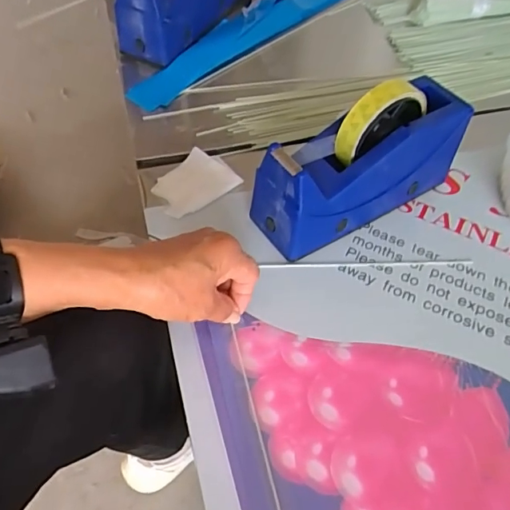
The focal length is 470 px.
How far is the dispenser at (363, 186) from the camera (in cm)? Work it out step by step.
Edges: (251, 220), (470, 105)
Actual size ≈ 22.6 cm
Apparent size = √((470 − 251)² + (220 − 105)²) = 247 px
Depth = focal length × actual size ÷ apparent size = 470 × 22.6 ÷ 247 = 43.0 cm
